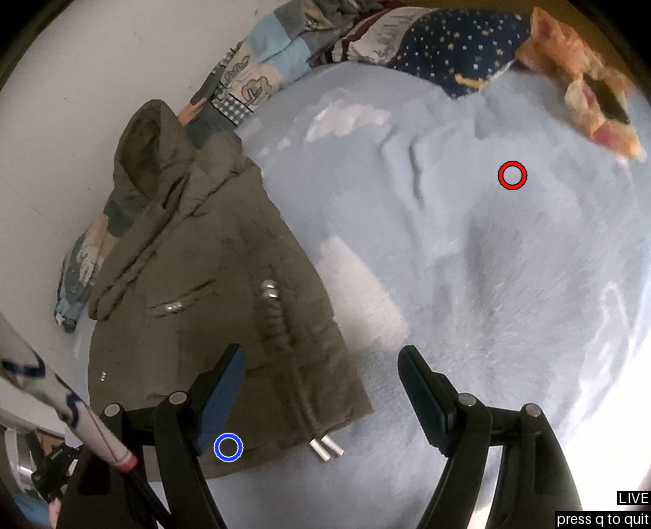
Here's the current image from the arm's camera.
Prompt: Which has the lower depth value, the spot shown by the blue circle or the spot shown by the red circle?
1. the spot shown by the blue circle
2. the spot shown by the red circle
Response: 1

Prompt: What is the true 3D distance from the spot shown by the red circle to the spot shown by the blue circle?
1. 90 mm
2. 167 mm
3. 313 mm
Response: 3

